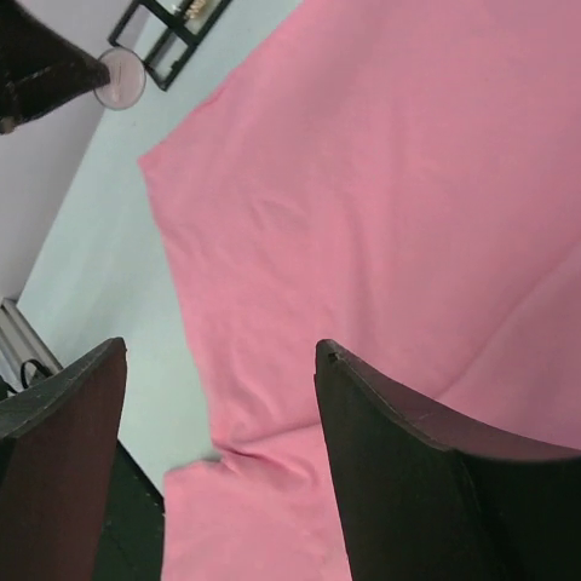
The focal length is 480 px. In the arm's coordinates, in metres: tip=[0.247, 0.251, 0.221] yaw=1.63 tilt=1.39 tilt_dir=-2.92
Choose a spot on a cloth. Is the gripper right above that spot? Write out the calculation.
Cloth: pixel (385, 188)
Going straight down, the gripper lands at: (442, 424)
Offset right in the picture: about -0.005 m
Offset up in the picture: about 0.172 m
Picture right, in the arm's axes = (cos(yaw), sin(yaw)) = (cos(1.63), sin(1.63)) = (-0.059, 0.998)
Picture up, in the arm's axes = (-sin(yaw), cos(yaw)) = (-0.998, -0.059)
Move = offset right * picture right + offset up * picture up = -0.005 * (-0.059, 0.998) + 0.172 * (-0.998, -0.059) = (-0.171, -0.015) m
Goal = tip + move = (0.247, 0.251) + (-0.171, -0.015) = (0.076, 0.236) m
Distance to move = sqrt((-0.171)^2 + (-0.015)^2) = 0.172 m
Lined up (within 0.02 m)? 0.172 >= 0.02, so no
